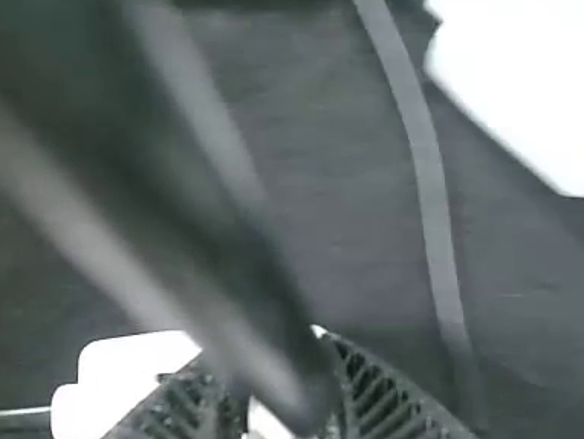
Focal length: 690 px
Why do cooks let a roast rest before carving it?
Resting helps the meat hold on to its juices, so less runs out when it is cut.
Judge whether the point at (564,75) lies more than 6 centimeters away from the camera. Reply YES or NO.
YES.
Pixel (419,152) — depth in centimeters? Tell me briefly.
Close to 17 centimeters.
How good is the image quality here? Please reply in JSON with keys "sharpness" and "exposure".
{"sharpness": "blurry, especially the long object on the left", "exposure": "white areas are overexposed"}
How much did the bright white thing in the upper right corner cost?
Can't tell from the photo.
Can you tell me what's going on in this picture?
A close-up view from a gripper with dark ribbed fingers shows a blurry, long dark object in front of it, above a dark grey surface with a lighter curved strip and some bright white shapes.
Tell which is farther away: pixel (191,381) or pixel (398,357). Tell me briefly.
Pixel (398,357) is more distant.
